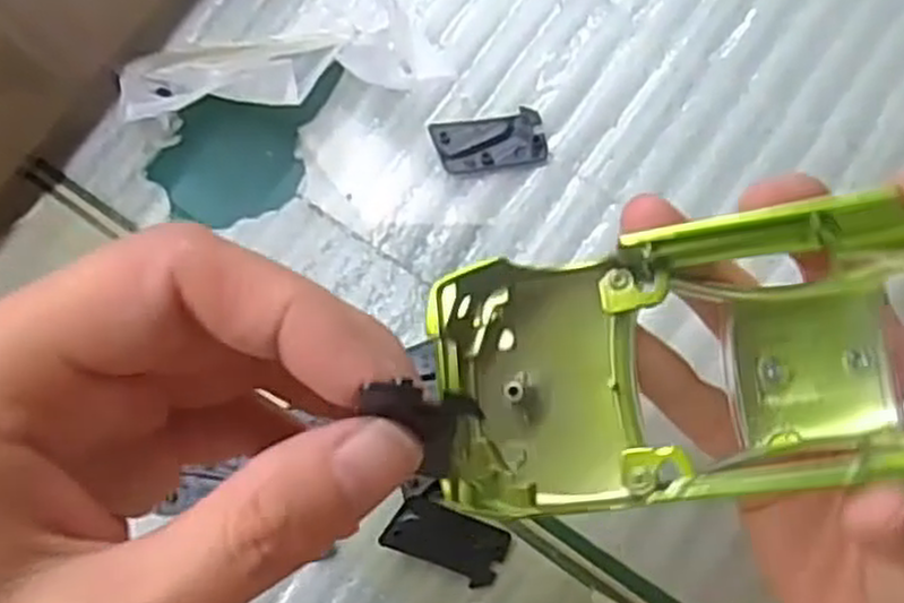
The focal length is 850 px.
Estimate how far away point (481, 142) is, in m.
0.26
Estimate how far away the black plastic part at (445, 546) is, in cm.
24.5
